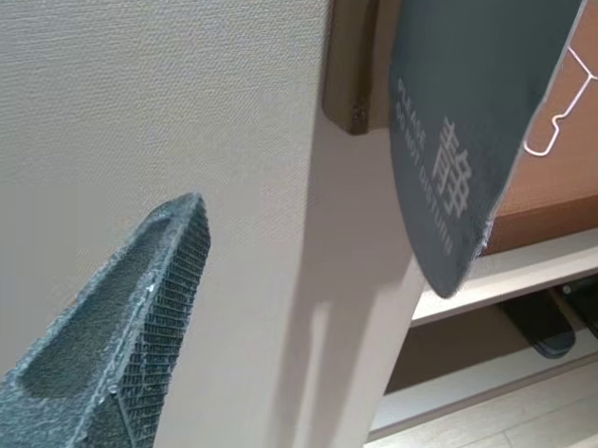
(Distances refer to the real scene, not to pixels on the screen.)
point column 313, row 190 → point column 549, row 321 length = 92.1 cm
d(point column 324, row 15, point column 528, row 339) = 97.7 cm
point column 294, row 442 z-depth = 59.1 cm
depth to point column 324, row 15 = 24.6 cm
point column 12, row 35 observed depth = 21.1 cm
estimated 3D distance, point column 253, row 311 to point column 12, row 35 = 22.4 cm
further back: point column 313, row 190 or point column 253, row 311 = point column 253, row 311
